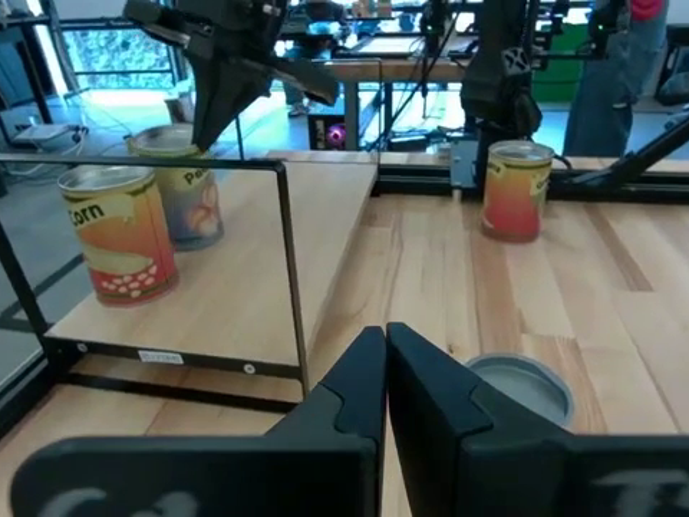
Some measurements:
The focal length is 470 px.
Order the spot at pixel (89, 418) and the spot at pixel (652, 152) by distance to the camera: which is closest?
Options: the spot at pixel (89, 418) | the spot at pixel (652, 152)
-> the spot at pixel (89, 418)
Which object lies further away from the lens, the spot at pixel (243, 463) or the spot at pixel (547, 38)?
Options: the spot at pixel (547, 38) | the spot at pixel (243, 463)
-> the spot at pixel (547, 38)
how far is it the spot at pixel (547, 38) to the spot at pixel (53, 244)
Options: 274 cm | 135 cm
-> 274 cm
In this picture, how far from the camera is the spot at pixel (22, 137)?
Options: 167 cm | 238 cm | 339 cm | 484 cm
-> 339 cm
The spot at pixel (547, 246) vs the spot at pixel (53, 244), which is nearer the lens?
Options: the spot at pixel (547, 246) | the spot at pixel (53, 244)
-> the spot at pixel (547, 246)
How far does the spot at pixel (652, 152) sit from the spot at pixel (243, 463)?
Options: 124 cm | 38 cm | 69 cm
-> 69 cm
